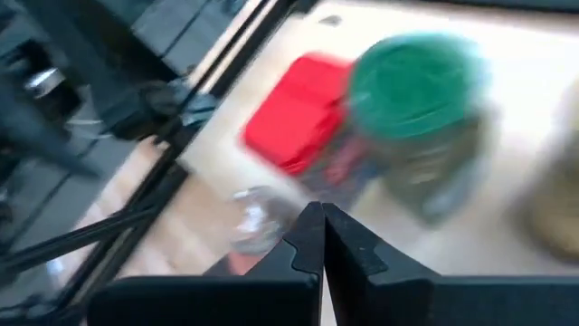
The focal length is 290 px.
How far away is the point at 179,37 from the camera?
239.9 cm

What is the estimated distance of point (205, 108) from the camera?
0.50 metres

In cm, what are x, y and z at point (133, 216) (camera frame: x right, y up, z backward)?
(-25.7, -8.3, -46.0)

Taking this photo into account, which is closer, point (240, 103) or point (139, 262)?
point (240, 103)

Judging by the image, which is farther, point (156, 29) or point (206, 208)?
point (156, 29)

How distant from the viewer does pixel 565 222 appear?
258mm

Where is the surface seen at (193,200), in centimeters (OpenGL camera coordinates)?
(-16.4, -5.8, -46.9)

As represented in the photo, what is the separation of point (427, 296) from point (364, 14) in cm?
51.4

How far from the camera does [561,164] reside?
27.7 cm

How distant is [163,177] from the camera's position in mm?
501

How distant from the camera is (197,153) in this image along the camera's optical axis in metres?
0.29

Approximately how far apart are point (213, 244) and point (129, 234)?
0.17 m

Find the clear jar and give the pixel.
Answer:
[258, 217]

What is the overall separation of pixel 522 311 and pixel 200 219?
1.477 feet

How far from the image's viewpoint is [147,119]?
1.241 ft

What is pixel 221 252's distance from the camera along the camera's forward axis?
0.40 m

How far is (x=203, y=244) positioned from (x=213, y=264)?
0.125 feet
